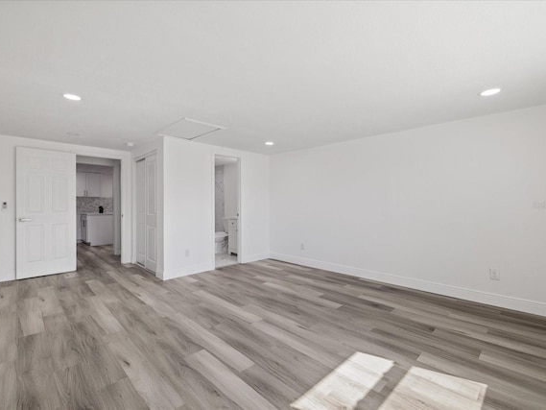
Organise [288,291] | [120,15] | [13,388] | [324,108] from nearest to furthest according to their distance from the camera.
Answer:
[120,15]
[13,388]
[324,108]
[288,291]

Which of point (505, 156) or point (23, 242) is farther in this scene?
point (23, 242)

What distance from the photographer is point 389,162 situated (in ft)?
13.8

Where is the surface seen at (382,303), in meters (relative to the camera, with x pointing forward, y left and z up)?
(3.36, -1.35, -1.22)

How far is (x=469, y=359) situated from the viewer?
2.20 meters

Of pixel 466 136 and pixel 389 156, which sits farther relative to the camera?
pixel 389 156

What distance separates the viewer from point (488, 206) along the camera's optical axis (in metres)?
3.39

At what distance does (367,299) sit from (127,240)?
463cm

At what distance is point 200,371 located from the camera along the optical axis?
6.44 feet

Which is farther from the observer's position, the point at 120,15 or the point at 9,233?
the point at 9,233

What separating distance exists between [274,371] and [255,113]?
2.60 metres

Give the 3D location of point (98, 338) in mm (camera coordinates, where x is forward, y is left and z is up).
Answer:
(2389, 1616, -1231)

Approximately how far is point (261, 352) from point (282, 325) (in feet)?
1.74

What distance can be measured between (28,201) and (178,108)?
339 centimetres

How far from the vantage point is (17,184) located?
410 cm

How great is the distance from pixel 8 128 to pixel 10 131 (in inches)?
8.1

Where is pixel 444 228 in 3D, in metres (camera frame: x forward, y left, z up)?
(3.70, -2.31, -0.31)

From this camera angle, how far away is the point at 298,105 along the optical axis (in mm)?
2899

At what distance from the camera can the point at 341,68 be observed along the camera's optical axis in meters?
2.12

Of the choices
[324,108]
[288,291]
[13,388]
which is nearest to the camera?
[13,388]

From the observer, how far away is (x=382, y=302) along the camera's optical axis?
3.39 meters

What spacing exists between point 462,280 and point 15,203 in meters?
6.69

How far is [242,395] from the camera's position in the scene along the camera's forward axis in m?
1.73
